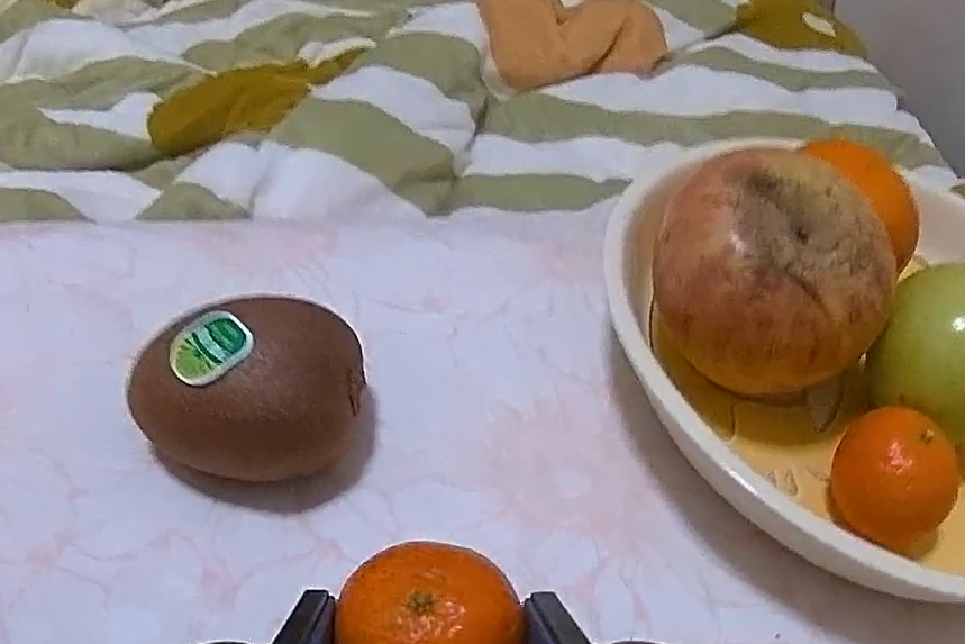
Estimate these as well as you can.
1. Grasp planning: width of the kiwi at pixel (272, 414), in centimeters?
6.2
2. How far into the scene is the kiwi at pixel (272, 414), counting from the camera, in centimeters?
19.8
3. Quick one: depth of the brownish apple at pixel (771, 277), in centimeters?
19.6
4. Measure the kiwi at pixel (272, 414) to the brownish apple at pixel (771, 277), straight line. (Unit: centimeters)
12.8
